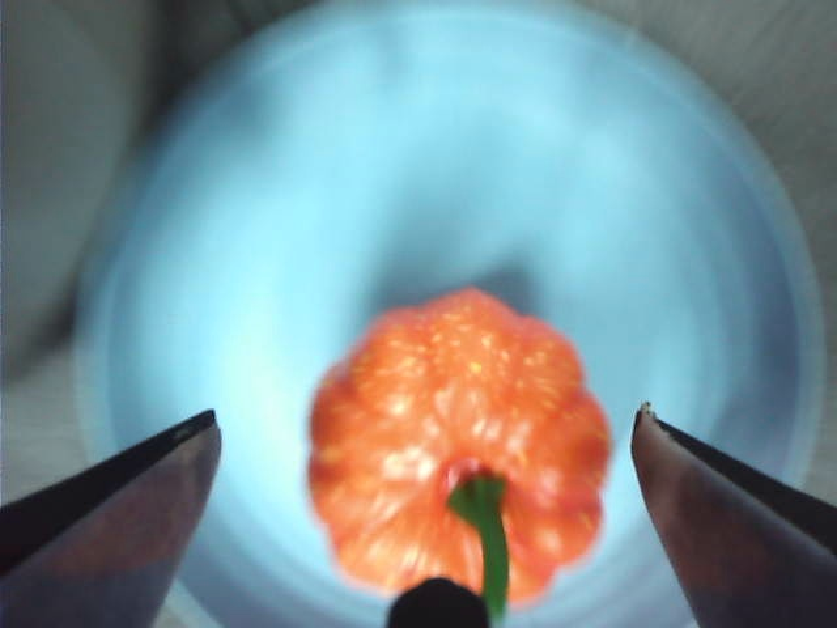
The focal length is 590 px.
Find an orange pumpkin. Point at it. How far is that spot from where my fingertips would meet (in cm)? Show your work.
Where the fingertips would meet: at (428, 426), depth ≈ 13.4 cm
Orange pumpkin: at (461, 389), depth ≈ 13.4 cm
Ahead = object depth - fingertip depth = 13.4 - 13.4 = 0.0 cm
Right of the fingertips ≈ 0.7 cm
Down from the fingertips ≈ -0.8 cm
Straight-line distance = sqrt(ahead^2 + right^2 + down^2) = sqrt(0.0^2 + 0.7^2 + (-0.8)^2) = 1.1 cm
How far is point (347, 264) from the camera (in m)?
0.193
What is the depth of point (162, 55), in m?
0.169
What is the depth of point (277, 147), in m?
0.183
